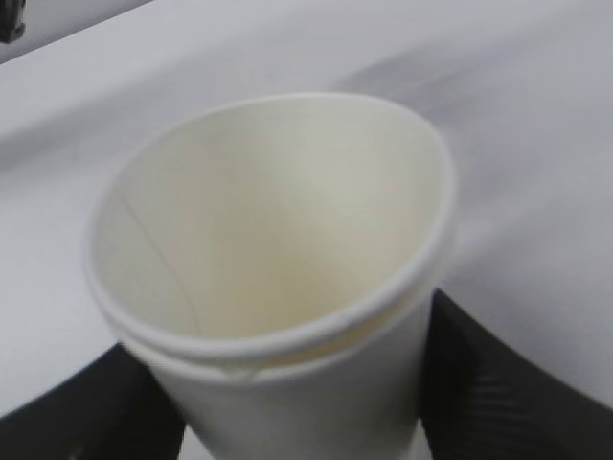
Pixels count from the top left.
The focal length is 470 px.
The depth of the point at (x=37, y=343) is 9.0 inches.
From the point at (x=64, y=282) to the point at (x=375, y=26) it is 11.6 inches.
The Euclidean distance from the point at (x=37, y=343) to the point at (x=96, y=112) measures 9.7 inches.
The 3D distance between the point at (x=47, y=125) and the point at (x=38, y=286) comes to 8.7 inches.
